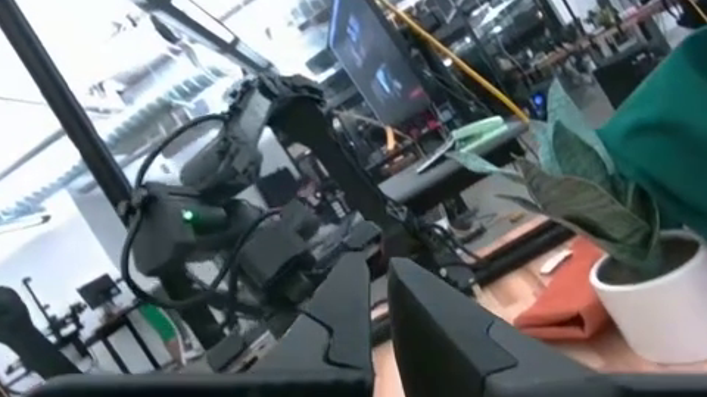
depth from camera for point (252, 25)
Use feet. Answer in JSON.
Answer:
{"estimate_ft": 14.8}
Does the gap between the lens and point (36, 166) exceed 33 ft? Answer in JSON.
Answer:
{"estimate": false}
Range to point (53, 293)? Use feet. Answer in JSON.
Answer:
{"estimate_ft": 15.5}
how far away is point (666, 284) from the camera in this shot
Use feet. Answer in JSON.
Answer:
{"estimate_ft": 1.3}
